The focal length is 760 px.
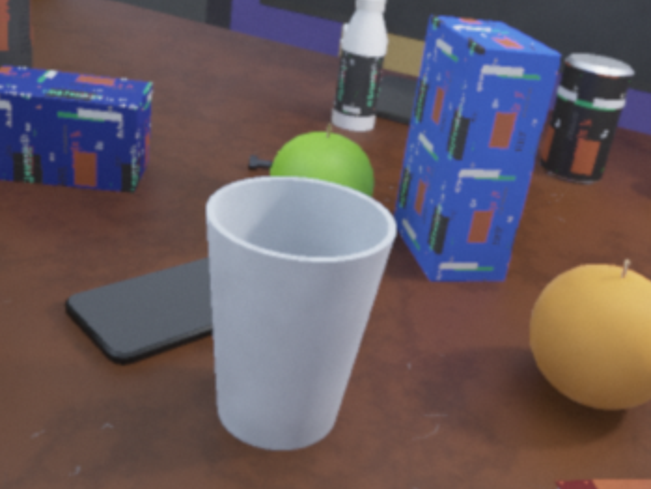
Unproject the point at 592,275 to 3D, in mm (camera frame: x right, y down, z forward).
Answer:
(150, 17, 427)

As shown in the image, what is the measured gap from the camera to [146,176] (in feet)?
2.14

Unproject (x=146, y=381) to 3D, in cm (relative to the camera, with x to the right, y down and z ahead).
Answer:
(-9.5, 7.3, 41.7)

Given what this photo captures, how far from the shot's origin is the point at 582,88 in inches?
28.74

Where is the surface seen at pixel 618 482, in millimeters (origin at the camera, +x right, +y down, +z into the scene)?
(143, 116, 378)

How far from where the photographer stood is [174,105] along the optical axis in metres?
0.83

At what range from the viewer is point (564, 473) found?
39.5 cm

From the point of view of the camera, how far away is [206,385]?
1.380 ft

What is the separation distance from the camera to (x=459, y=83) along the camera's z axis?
503 millimetres

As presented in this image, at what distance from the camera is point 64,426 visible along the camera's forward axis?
381 millimetres

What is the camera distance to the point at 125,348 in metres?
0.43

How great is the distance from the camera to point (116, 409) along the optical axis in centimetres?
39.6
